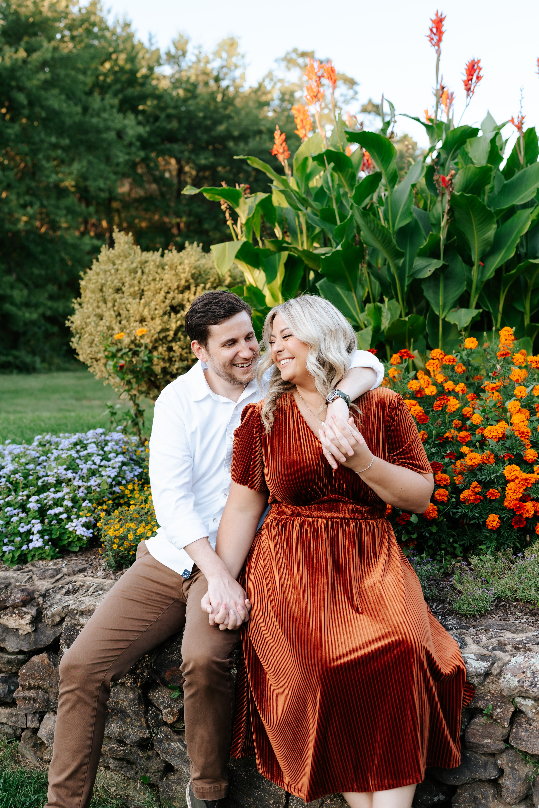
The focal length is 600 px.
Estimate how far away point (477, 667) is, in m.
1.891
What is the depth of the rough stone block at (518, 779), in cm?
185.7
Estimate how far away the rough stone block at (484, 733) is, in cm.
188.6
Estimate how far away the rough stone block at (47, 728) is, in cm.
252.7
